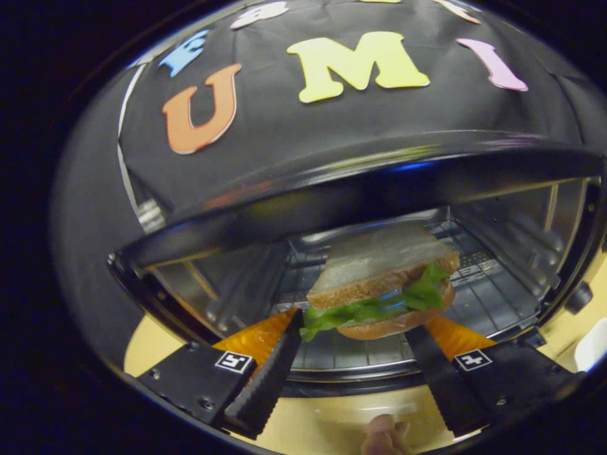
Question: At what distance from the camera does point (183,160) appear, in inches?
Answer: Estimated at 20.9 inches.

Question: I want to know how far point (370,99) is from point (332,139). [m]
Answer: The distance is about 0.154 meters.

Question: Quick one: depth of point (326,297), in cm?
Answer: Depth: 11.8 centimeters.

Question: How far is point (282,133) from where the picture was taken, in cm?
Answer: Looks like 46.5 centimeters.

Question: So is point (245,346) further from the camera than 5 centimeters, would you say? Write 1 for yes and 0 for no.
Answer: 1

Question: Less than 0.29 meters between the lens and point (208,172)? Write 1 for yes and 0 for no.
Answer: 0

